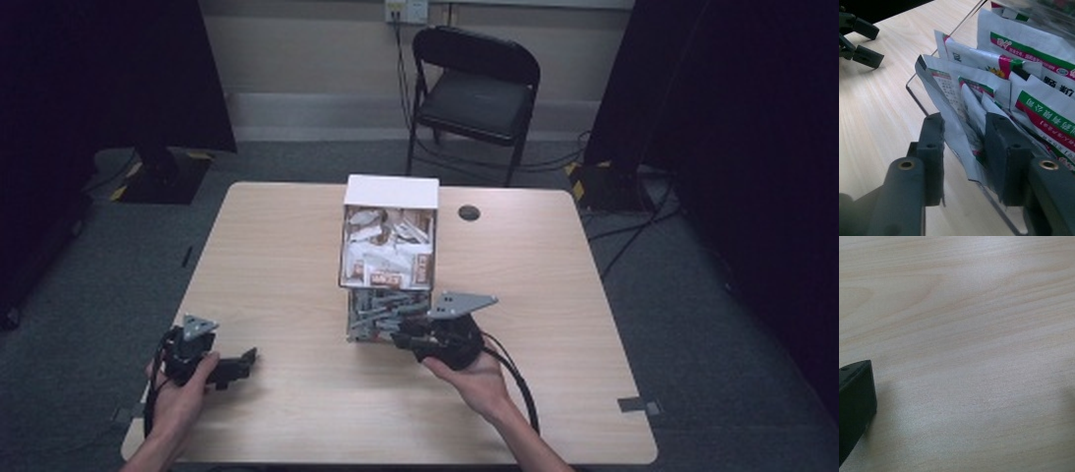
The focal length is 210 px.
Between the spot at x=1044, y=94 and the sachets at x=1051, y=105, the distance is 0.6 centimetres.
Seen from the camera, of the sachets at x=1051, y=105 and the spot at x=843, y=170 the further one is the spot at x=843, y=170.
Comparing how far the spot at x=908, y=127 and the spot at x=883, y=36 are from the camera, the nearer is the spot at x=908, y=127.
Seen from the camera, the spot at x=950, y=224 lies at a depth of 16.7 centimetres.
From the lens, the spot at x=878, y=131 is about 23.7 centimetres away.
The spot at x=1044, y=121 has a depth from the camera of 11.3 centimetres.
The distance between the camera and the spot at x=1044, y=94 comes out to 11.0 centimetres.
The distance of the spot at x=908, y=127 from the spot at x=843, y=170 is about 7.8 centimetres.
